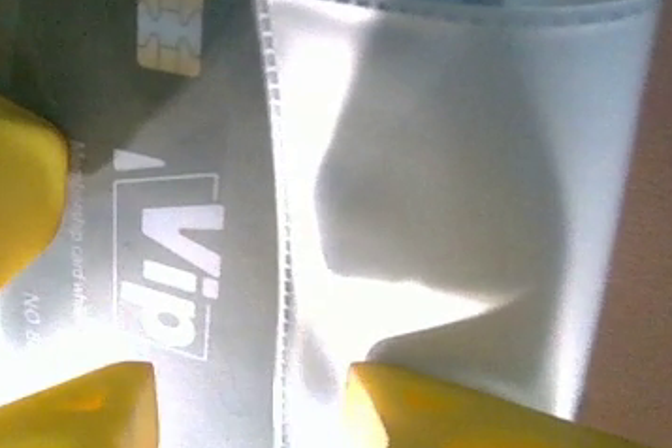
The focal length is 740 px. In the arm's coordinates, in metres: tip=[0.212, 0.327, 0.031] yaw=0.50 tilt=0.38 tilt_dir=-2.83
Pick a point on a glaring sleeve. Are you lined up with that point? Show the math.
Glaring sleeve: pixel (464, 176)
Where the gripper would land: (268, 366)
Error right in the image ≈ 0.022 m
Error up in the image ≈ 0.032 m
Image right, in the arm's axes = (cos(yaw), sin(yaw)) = (cos(0.50), sin(0.50)) = (0.878, 0.479)
Image up, in the arm's axes = (-sin(yaw), cos(yaw)) = (-0.479, 0.878)
Move = error right × image right + error up × image up = 0.022 × (0.878, 0.479) + 0.032 × (-0.479, 0.878) = (0.004, 0.039) m
Goal = tip + move = (0.212, 0.327) + (0.004, 0.039) = (0.216, 0.366) m
Length of the move = √(0.004² + 0.039²) = 0.039 m
Lined up (within 0.02 m)? 0.039 ≥ 0.02, so no
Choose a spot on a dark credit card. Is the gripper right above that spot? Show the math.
Dark credit card: pixel (134, 157)
Where the gripper would land: (268, 366)
Error right in the image ≈ -0.017 m
Error up in the image ≈ 0.029 m
Image right, in the arm's axes = (cos(yaw), sin(yaw)) = (cos(0.50), sin(0.50)) = (0.878, 0.479)
Image up, in the arm's axes = (-sin(yaw), cos(yaw)) = (-0.479, 0.878)
Move = error right × image right + error up × image up = -0.017 × (0.878, 0.479) + 0.029 × (-0.479, 0.878) = (-0.029, 0.017) m
Goal = tip + move = (0.212, 0.327) + (-0.029, 0.017) = (0.183, 0.344) m
Length of the move = √((-0.029)² + 0.017²) = 0.034 m
Lined up (within 0.02 m)? 0.034 ≥ 0.02, so no
